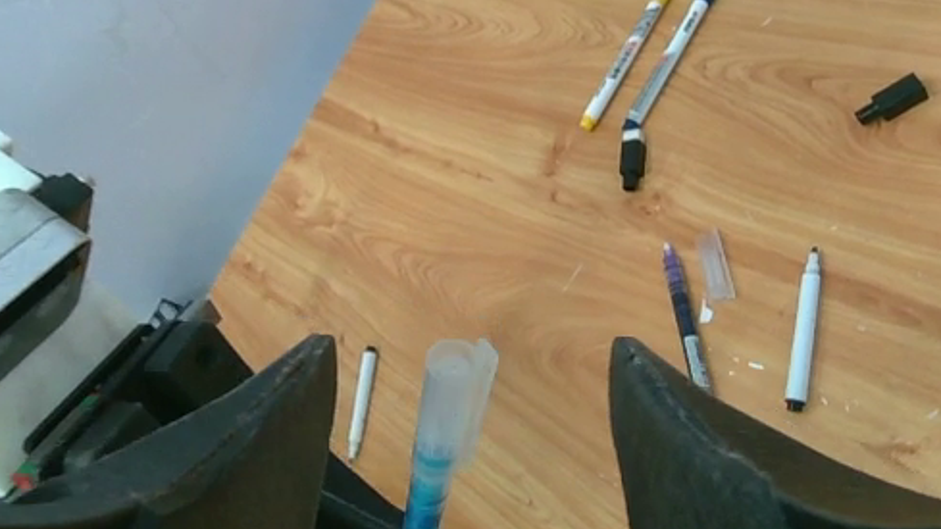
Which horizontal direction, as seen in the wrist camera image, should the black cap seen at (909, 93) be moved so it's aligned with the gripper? left
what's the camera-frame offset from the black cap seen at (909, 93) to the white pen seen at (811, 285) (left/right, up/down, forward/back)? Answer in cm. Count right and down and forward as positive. (-5.2, 9.9, -0.1)
